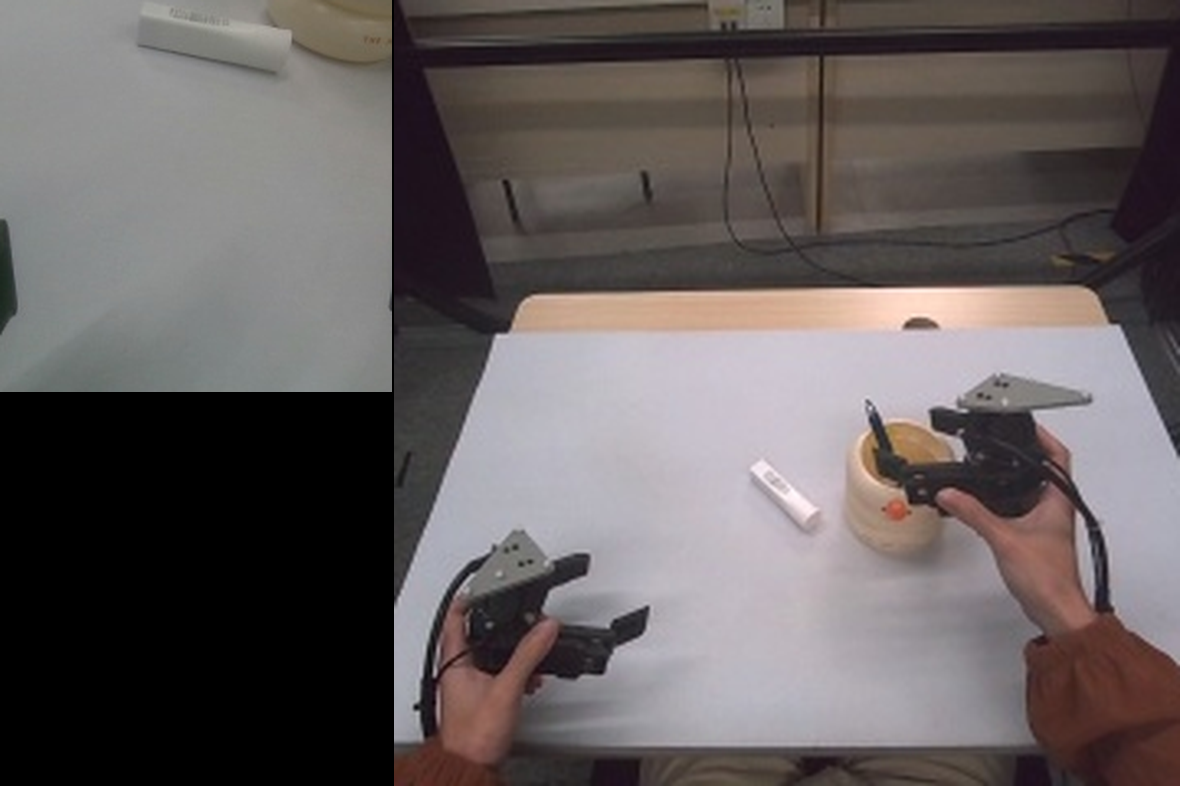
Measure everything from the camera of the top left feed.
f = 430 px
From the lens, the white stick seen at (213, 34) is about 24.9 centimetres away.
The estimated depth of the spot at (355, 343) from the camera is 15.3 centimetres.
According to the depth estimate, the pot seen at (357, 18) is 27.2 centimetres from the camera.
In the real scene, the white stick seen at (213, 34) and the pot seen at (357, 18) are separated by 9.3 centimetres, point to point.
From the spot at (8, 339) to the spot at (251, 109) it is 16.9 centimetres.
